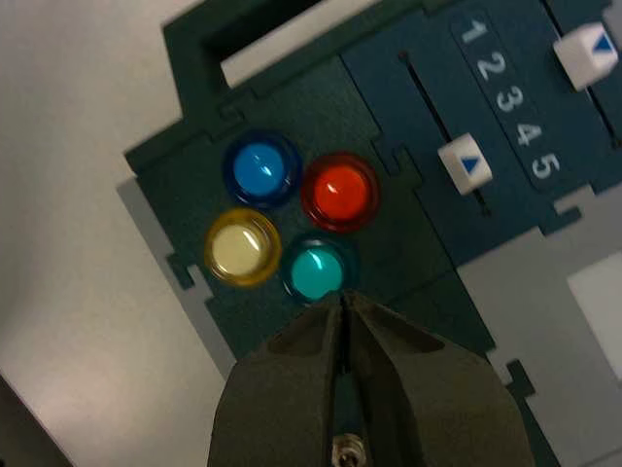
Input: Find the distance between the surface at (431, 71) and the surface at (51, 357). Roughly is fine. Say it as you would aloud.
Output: Thirty centimetres
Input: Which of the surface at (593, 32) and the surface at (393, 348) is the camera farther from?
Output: The surface at (593, 32)
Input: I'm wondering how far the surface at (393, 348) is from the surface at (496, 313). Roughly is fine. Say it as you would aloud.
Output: Ten centimetres
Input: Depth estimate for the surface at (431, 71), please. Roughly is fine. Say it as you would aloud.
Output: Sixteen centimetres
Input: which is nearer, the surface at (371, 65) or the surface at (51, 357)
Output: The surface at (371, 65)
